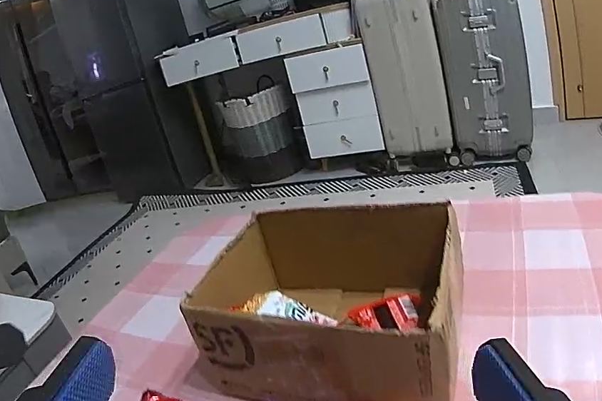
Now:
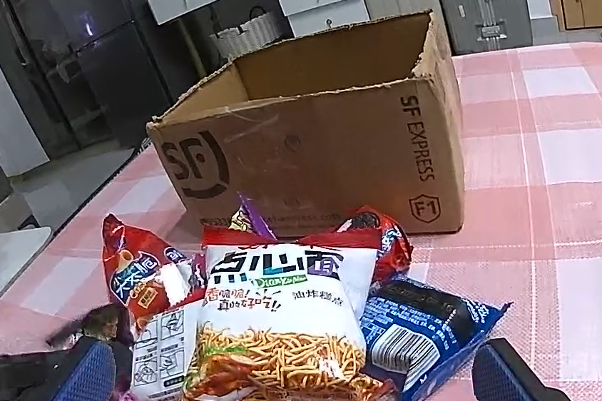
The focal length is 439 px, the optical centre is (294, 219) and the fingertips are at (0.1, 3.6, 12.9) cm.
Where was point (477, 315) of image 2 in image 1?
out of view
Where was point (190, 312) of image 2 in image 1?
out of view
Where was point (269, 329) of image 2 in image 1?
out of view
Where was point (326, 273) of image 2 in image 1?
out of view
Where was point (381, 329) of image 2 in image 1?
out of view
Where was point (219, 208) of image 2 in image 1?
[240, 378]
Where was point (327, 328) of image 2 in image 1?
out of view
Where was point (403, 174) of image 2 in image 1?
[407, 389]
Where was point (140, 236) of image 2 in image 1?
out of view
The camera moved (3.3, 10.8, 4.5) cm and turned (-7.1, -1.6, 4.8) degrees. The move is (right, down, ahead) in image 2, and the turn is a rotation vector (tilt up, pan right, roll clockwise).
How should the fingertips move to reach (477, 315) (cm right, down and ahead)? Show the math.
Same point in image 1: out of view, so can't triangulate
Depth by eye ≈ 19.5 cm
Right of the camera ≈ 8.8 cm
Down from the camera ≈ 4.6 cm
Offset = (right, down, depth) − fingertips = (8.8, 4.6, 19.5) − (0.1, 3.6, 12.9) = (8.7, 1.0, 6.6) cm
Between the fingers? no
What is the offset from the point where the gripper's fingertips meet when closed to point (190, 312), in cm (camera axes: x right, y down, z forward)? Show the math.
Same point in image 1: out of view, so can't triangulate
Depth by eye ≈ 21.4 cm
Right of the camera ≈ -5.2 cm
Down from the camera ≈ 4.7 cm
Offset = (right, down, depth) − fingertips = (-5.2, 4.7, 21.4) − (0.1, 3.6, 12.9) = (-5.3, 1.1, 8.5) cm
Between the fingers? no
